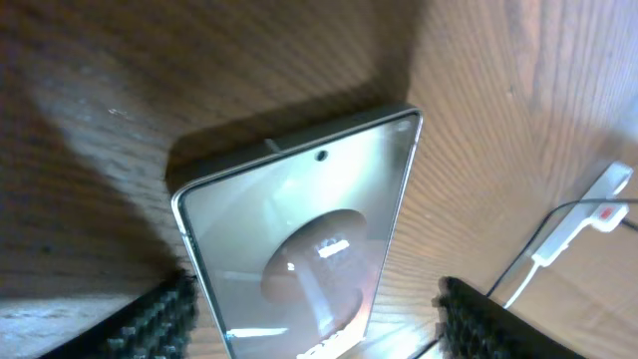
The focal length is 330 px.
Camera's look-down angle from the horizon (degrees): 39
